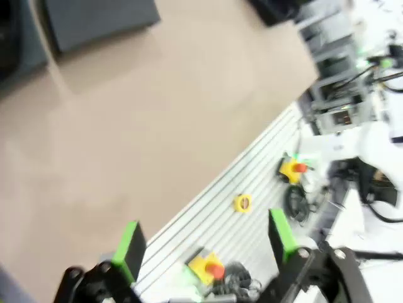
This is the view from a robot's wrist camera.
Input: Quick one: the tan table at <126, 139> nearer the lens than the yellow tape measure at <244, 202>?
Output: yes
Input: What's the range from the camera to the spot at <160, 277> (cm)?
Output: 55.1
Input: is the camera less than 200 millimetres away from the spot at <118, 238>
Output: no
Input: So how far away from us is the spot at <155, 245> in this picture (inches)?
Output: 22.0
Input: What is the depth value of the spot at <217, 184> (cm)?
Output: 69.2
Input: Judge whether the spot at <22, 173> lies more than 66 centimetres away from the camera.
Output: no
